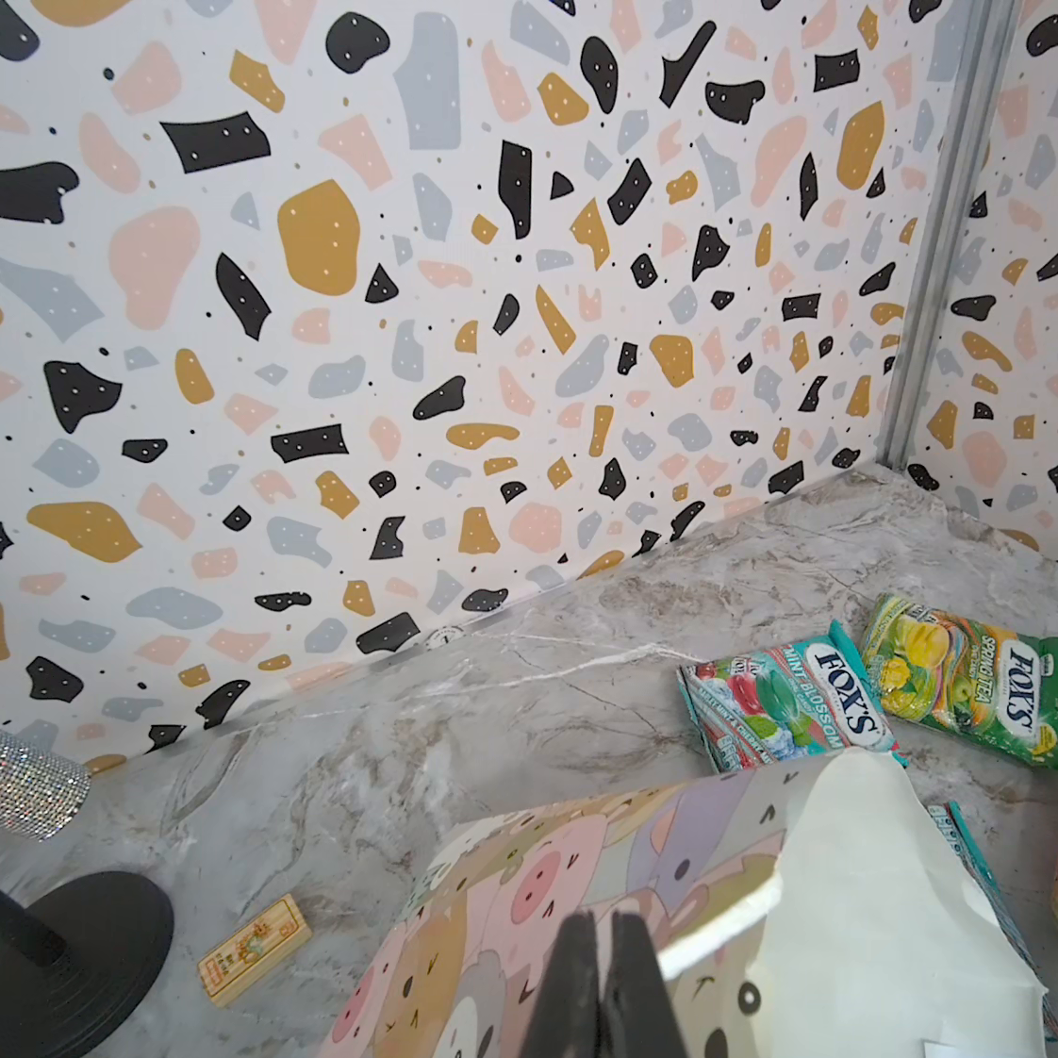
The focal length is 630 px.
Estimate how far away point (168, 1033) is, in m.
0.377
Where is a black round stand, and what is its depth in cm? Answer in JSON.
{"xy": [36, 1016], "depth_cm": 37.2}
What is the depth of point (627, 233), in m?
0.535
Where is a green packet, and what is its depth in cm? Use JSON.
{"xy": [967, 677], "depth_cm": 50.3}
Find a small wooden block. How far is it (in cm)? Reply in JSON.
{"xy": [262, 945], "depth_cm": 39.8}
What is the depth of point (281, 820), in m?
0.480
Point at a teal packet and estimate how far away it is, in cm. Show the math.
Pixel: (778, 704)
Opposite edges: (705, 742), (871, 692)
Span in the image = √((871 − 705)² + (742 − 692)²) = 173 px
True span ≈ 14.1 cm
Depth = focal length × true span ÷ span in the image = 630 × 14.1 ÷ 173 = 51.3 cm
